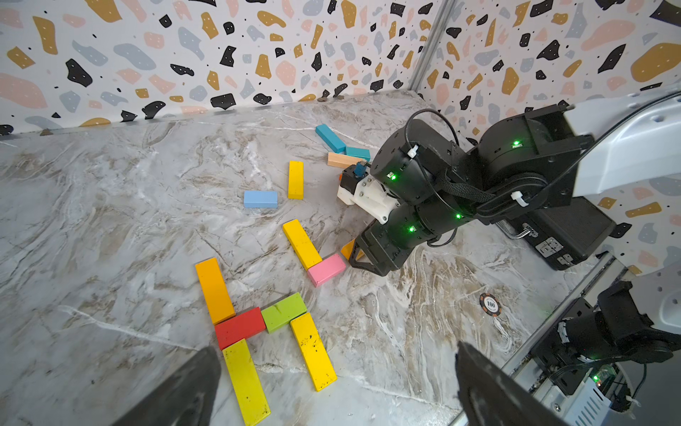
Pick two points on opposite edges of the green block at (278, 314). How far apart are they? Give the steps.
Real size: about 5.8 cm
Edge pixels: (265, 322), (303, 302)
Size in the image = sqrt((303 - 265)^2 + (322 - 302)^2) = 43 px
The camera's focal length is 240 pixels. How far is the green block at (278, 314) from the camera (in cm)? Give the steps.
Distance from the camera = focal length * real size / size in the image = 240 * 5.8 / 43 = 32.4 cm
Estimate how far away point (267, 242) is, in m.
0.411
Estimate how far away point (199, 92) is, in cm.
54.1
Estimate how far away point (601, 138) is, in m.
0.180
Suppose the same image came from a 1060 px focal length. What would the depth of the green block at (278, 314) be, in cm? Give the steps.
Distance from the camera = focal length * real size / size in the image = 1060 * 5.8 / 43 = 143.0 cm
